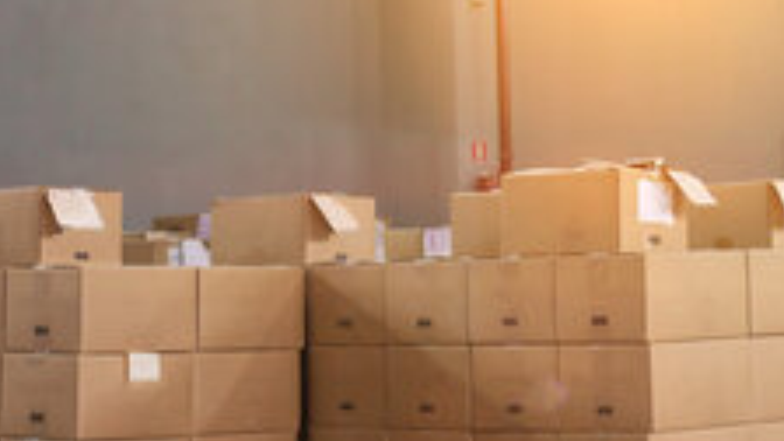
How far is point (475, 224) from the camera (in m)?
10.38
